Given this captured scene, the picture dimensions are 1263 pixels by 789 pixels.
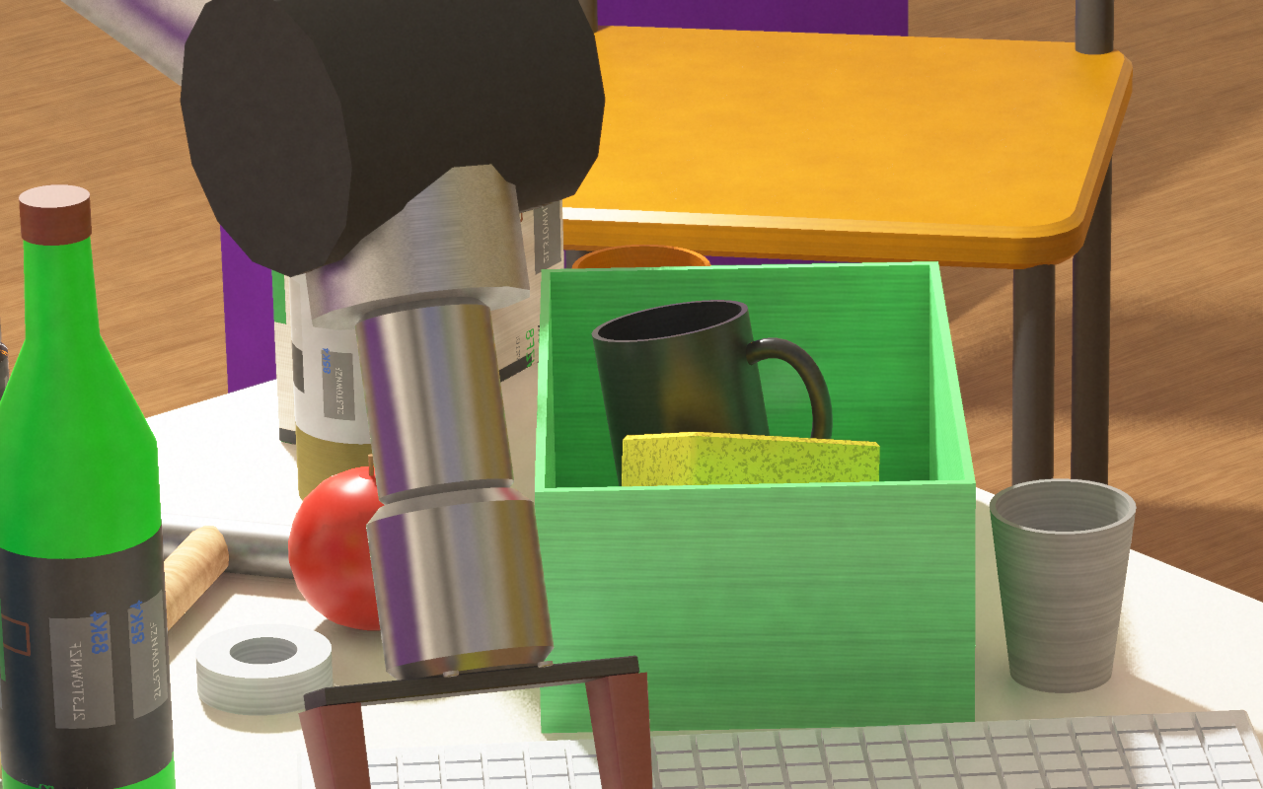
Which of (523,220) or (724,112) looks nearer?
(523,220)

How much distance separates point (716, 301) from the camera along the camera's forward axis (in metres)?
2.694

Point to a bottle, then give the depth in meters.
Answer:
[78,537], 2.359 meters

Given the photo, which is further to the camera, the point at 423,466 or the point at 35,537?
the point at 35,537

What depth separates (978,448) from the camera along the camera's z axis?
14.821 ft

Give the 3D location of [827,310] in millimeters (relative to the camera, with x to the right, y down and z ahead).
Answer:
(99, -43, 2787)

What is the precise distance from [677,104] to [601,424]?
1110 mm

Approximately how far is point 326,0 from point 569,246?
1925mm

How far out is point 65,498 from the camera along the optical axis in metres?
2.352

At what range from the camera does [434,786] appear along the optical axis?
245.4cm

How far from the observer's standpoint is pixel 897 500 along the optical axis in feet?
8.220

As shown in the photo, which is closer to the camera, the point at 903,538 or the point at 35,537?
the point at 35,537

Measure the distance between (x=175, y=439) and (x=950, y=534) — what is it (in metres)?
0.550

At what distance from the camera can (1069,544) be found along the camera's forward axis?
254.0cm

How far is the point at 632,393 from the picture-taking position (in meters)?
2.645

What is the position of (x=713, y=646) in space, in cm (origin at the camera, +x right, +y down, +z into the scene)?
(3.8, 11.6, 253.1)

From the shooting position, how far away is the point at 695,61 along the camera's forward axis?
3987 mm

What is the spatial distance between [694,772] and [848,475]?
0.197 metres
